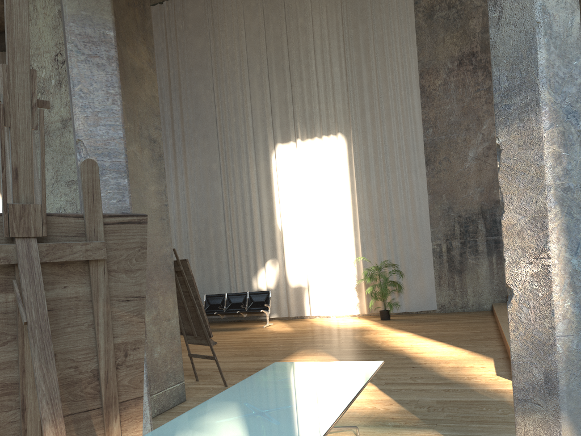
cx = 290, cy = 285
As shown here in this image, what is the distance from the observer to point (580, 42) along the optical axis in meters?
2.56

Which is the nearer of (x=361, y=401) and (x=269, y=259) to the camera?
(x=361, y=401)

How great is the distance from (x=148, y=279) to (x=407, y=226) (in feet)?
25.9

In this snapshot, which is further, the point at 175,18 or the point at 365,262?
the point at 175,18

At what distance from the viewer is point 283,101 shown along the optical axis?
1237 centimetres

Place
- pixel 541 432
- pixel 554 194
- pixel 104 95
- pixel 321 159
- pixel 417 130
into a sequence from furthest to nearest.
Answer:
pixel 321 159, pixel 417 130, pixel 104 95, pixel 541 432, pixel 554 194

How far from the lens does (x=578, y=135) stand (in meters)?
2.56

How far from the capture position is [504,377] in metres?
5.28

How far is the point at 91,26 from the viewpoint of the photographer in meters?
3.41

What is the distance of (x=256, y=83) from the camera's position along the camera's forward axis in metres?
12.6

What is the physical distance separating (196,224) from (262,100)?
364 centimetres

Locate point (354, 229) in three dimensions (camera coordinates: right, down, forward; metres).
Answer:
(1.55, -1.35, 11.98)

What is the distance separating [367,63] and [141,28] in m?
7.76

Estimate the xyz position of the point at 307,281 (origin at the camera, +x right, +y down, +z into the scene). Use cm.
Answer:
(43, -9, 1245)

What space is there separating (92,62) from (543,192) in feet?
9.75

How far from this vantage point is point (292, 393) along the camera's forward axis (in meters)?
3.16

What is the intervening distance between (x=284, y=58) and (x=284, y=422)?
1154 centimetres

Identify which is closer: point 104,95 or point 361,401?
point 104,95

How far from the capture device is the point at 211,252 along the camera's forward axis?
1330 cm

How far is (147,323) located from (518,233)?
11.4 feet

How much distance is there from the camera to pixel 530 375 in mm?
2662

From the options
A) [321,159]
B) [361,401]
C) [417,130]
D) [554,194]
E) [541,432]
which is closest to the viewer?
[554,194]

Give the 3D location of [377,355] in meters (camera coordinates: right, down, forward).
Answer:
(1.23, 0.99, 7.05)
